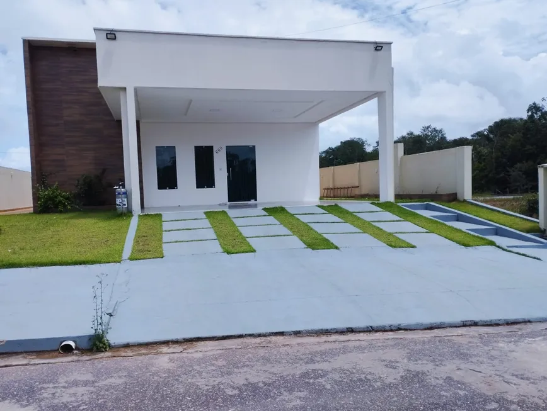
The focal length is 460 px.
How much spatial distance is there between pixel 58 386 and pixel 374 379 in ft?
9.10

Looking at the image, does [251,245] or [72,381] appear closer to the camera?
[72,381]

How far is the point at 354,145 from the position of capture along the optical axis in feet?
187

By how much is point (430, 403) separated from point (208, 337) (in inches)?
101

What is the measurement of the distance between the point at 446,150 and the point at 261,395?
13082 mm

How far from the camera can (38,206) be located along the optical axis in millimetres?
14727

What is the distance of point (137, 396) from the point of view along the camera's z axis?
12.5ft

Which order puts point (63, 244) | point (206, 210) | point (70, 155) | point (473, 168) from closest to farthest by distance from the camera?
point (63, 244) < point (206, 210) < point (70, 155) < point (473, 168)

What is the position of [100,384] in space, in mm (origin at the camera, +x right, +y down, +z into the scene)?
(-1525, 1578, 4094)

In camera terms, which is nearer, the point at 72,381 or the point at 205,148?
the point at 72,381

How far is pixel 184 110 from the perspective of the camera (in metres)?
15.1

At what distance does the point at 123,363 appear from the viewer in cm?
461

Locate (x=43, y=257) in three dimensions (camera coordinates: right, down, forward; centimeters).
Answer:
(-421, 96, 848)

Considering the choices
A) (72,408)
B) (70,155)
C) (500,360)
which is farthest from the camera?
(70,155)

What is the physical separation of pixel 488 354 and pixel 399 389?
143 cm

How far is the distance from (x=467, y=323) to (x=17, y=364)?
5.06 metres

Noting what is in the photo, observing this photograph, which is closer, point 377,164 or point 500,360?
point 500,360

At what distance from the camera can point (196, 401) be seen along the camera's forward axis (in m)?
3.71

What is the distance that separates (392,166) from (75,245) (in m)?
9.28

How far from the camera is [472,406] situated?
11.7 feet

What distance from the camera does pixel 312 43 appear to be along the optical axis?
523 inches

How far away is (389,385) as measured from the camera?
13.0 ft

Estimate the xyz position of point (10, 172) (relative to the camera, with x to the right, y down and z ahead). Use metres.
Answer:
(-15.24, -1.93, 26.89)
